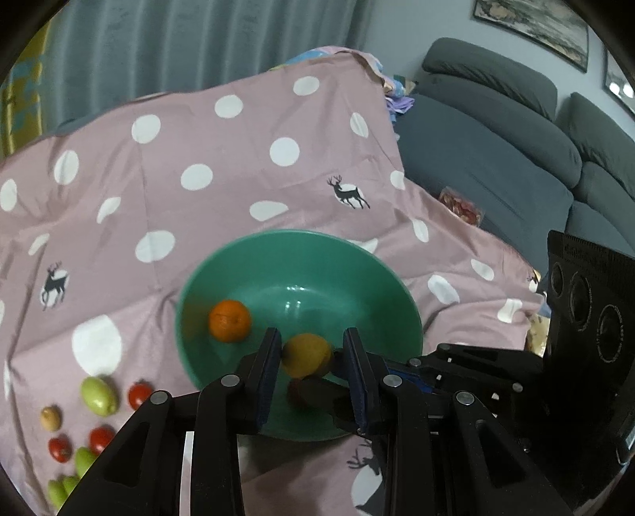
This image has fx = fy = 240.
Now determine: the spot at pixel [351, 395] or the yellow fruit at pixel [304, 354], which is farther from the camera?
The yellow fruit at pixel [304, 354].
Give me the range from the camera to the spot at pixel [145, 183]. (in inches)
Around 15 in.
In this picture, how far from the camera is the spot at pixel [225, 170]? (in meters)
Around 0.46 m.
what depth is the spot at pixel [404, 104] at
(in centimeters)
Around 62 cm.
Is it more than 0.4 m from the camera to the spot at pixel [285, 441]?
No.
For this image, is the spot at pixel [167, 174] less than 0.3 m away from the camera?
No.
